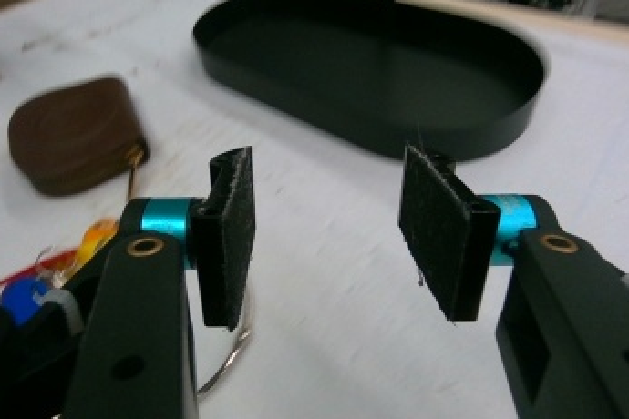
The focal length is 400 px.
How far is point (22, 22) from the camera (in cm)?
49.1
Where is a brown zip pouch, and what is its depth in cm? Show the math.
Pixel: (75, 137)
Edges: (15, 159), (135, 116)
Apparent size = √((135 − 15)² + (159 − 116)²) = 127 px
Physical size ≈ 8.1 cm
Distance from the camera = focal length × physical size ÷ apparent size = 400 × 8.1 ÷ 127 = 25.5 cm
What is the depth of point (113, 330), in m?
0.06
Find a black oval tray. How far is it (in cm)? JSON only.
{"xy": [394, 73], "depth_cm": 31.9}
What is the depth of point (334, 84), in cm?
31.9
